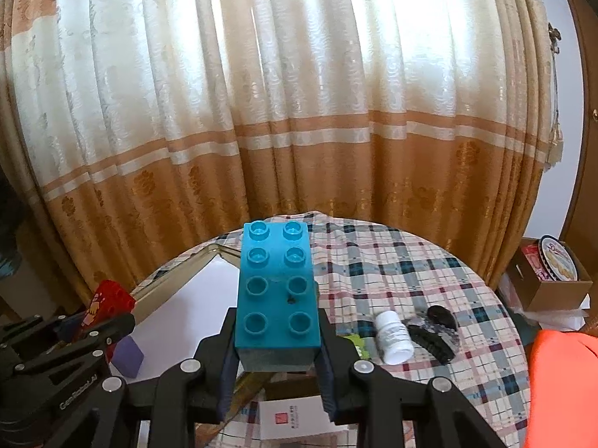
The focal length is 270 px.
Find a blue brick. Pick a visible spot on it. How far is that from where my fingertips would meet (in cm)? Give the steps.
Where the fingertips would meet: pixel (276, 320), depth ≈ 12.9 cm
Blue brick: pixel (277, 324), depth ≈ 9.5 cm
Ahead = object depth - fingertip depth = 9.5 - 12.9 = -3.4 cm
Right of the fingertips ≈ 0.0 cm
Down from the fingertips ≈ -0.8 cm
Distance = sqrt(ahead^2 + right^2 + down^2) = sqrt((-3.4)^2 + 0.0^2 + (-0.8)^2) = 3.5 cm
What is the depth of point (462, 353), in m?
0.230
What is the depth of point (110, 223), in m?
0.780
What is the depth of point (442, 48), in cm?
41.5
